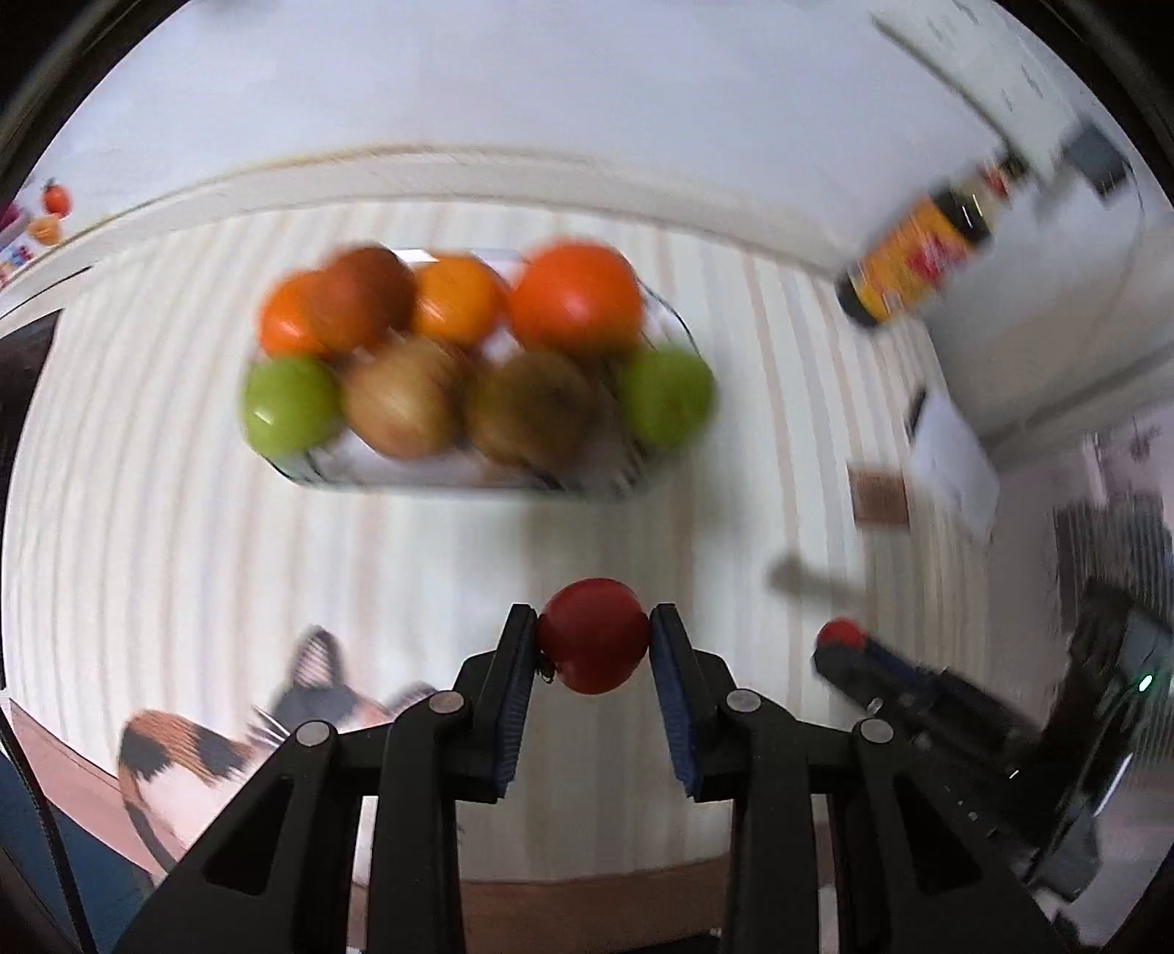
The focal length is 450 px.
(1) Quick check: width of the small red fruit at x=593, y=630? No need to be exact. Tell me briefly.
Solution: Roughly 0.03 m.
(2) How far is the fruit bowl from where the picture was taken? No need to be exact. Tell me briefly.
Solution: 0.25 m, roughly.
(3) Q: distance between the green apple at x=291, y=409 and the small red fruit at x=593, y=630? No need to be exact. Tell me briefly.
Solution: roughly 0.17 m
